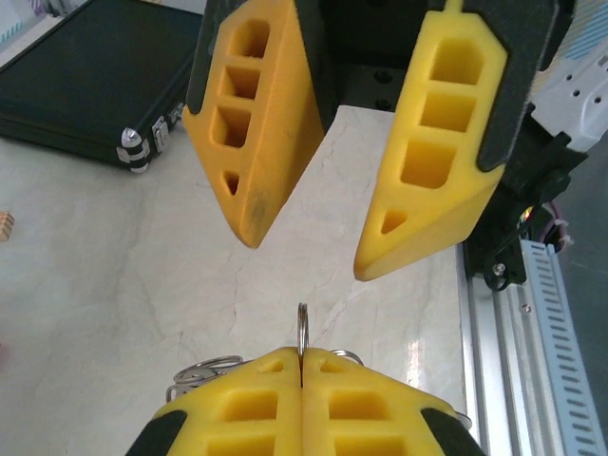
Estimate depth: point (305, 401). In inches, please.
2.6 inches
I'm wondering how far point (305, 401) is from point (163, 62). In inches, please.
21.1 inches
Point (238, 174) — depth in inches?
3.8 inches
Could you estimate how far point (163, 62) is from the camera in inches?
19.7 inches
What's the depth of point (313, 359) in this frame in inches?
3.2 inches
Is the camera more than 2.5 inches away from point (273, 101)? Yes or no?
yes
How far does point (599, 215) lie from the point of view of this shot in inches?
20.5 inches
